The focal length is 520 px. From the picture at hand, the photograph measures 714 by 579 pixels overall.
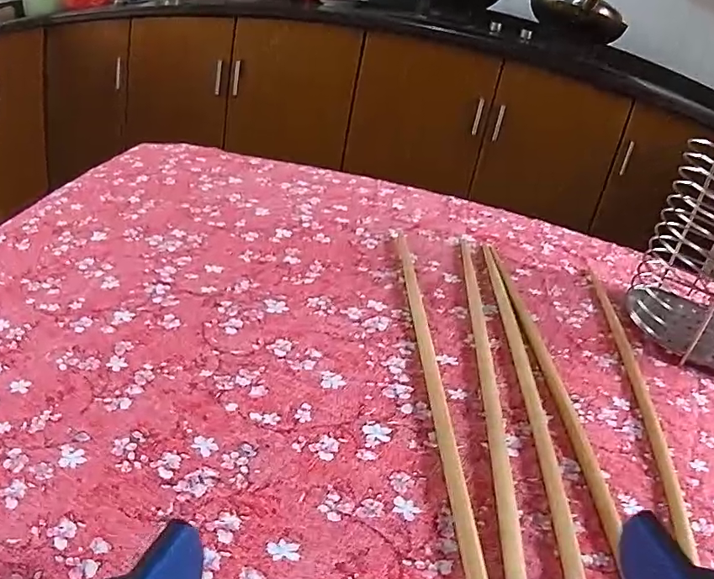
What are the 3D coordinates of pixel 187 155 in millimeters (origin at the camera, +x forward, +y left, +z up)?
(457, 157, 128)

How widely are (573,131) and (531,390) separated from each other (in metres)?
1.298

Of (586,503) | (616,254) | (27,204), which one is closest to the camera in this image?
(586,503)

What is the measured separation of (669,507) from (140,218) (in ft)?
1.186

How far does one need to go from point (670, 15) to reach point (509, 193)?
106.4 cm

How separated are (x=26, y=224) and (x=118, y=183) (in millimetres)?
90

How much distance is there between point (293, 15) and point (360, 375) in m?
1.371

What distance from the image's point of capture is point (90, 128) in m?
1.585

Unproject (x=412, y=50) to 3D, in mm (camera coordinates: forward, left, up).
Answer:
(1306, -133, 658)

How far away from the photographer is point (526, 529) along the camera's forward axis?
0.170 meters

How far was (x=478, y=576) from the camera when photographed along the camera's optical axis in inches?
5.76

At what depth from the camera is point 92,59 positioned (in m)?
1.459

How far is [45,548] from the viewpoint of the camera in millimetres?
136

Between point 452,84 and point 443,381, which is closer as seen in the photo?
point 443,381

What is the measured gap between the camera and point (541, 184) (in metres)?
1.415

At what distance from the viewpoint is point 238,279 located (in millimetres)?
292

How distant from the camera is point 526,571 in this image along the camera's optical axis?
154 mm

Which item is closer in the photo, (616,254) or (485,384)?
(485,384)

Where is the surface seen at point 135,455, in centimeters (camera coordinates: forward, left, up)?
(17.8, 8.6, -5.9)

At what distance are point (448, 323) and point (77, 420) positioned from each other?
0.194m

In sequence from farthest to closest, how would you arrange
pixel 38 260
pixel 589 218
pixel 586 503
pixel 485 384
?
pixel 589 218
pixel 38 260
pixel 485 384
pixel 586 503

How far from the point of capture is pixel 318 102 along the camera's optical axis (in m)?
1.430

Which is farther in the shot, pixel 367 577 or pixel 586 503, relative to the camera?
pixel 586 503
